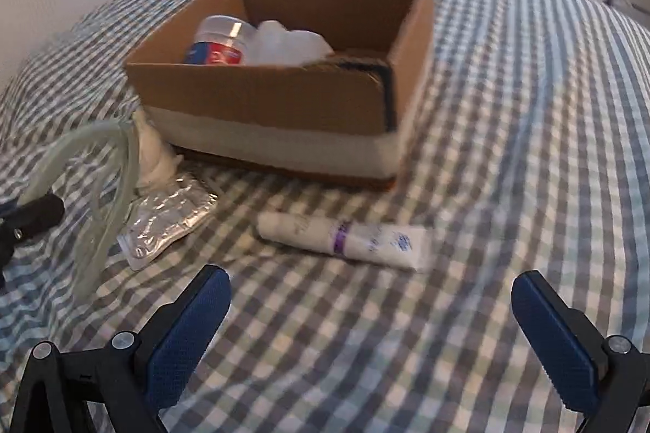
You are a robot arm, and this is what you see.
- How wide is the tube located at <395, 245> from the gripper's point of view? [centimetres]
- Something like 2 cm.
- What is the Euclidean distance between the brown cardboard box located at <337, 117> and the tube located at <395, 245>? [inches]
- My estimate is 3 in.
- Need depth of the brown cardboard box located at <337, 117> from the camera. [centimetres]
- About 19 cm from the camera.
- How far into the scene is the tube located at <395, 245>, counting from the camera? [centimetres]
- Somewhere near 20 cm.
